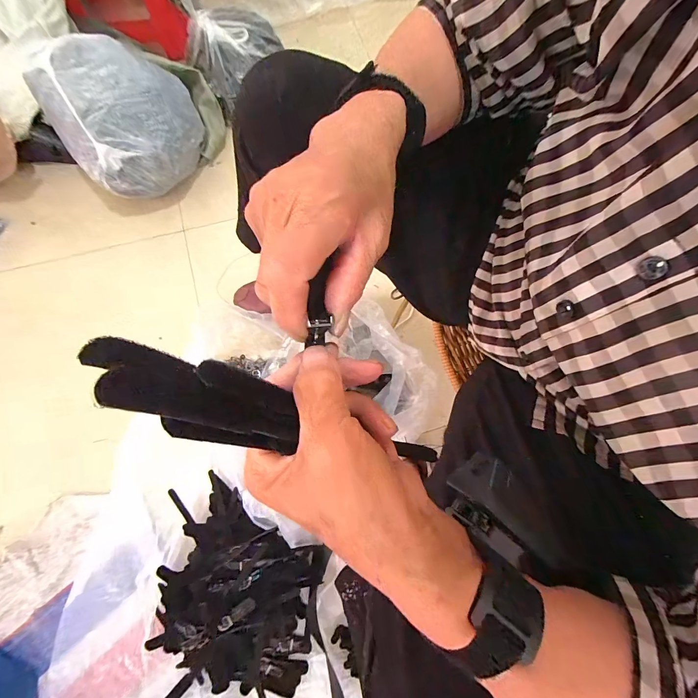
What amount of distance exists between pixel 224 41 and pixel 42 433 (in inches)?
37.39

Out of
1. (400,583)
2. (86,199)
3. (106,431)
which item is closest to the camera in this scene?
(400,583)

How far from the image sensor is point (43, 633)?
0.54 metres

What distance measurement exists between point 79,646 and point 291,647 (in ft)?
1.15

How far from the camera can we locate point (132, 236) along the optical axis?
768 millimetres

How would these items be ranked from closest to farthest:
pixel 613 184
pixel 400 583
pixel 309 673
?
pixel 400 583
pixel 613 184
pixel 309 673

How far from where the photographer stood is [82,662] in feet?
1.74

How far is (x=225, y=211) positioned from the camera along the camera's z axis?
2.656ft

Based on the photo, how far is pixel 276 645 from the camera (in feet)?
1.70

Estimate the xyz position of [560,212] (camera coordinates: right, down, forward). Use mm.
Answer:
(140, -90, 216)

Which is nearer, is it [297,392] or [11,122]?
[297,392]

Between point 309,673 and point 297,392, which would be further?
point 309,673

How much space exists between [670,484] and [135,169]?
2.997ft

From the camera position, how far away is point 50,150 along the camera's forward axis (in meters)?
0.80

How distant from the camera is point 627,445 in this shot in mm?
192

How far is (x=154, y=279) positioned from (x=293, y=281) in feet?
2.46

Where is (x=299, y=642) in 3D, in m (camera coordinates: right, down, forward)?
(-0.080, 0.477, 0.532)

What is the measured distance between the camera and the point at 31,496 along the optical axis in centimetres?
62.2

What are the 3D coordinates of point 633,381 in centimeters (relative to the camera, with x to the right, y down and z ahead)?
(16.1, 1.8, 18.6)

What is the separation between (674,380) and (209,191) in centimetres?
92.1

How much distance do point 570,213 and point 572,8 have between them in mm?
110

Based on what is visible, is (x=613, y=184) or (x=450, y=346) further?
(x=450, y=346)

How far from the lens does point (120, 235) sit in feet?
2.52
